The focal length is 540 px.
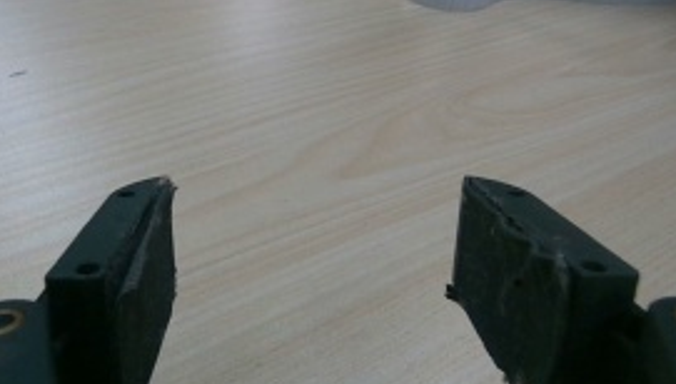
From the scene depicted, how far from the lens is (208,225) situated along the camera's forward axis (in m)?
0.182

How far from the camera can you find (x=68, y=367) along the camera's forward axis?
0.067 m

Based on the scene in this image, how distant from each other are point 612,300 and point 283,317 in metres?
0.099

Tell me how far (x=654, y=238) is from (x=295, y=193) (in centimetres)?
12.6

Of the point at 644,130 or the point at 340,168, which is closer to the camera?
the point at 340,168

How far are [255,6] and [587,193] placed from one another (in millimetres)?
235

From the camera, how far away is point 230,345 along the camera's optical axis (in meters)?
0.146

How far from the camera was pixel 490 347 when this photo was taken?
0.314ft

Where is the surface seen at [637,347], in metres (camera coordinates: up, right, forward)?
(-0.019, 0.036, 0.071)

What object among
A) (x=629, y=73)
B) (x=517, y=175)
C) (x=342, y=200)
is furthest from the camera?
(x=629, y=73)

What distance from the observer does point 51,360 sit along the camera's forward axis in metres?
0.058

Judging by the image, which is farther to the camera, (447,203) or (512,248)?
(447,203)

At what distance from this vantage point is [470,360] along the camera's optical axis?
0.152m

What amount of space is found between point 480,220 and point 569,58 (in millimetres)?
258

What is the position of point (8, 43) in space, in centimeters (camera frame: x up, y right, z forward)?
(8.2, -18.2, 27.8)

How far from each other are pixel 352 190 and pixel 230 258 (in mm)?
56

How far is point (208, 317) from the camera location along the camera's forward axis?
0.152 meters

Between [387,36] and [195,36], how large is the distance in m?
0.114

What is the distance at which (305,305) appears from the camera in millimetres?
160

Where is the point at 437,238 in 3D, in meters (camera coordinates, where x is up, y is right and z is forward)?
(-0.015, 0.033, 0.189)

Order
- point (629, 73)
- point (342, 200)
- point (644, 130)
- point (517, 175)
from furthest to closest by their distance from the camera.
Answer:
point (629, 73) → point (644, 130) → point (517, 175) → point (342, 200)

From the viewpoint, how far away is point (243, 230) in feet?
0.596
